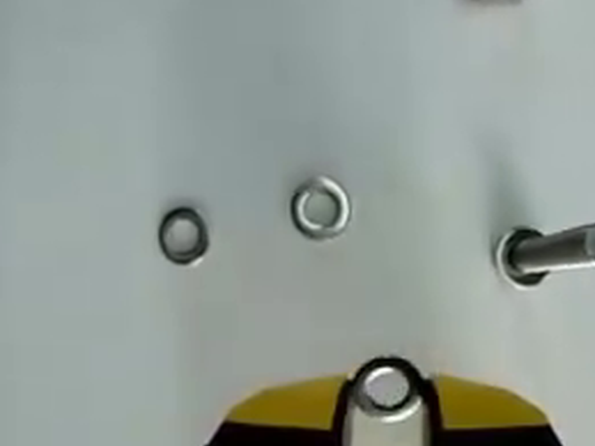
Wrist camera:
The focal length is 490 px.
[request] The small steel washer at (318, 189) — how wide is it in reality (millimeters)?
[reply] 18 mm.
[request] Find the depth of the small steel washer at (318, 189). Measure in millimeters.
[reply] 156 mm.
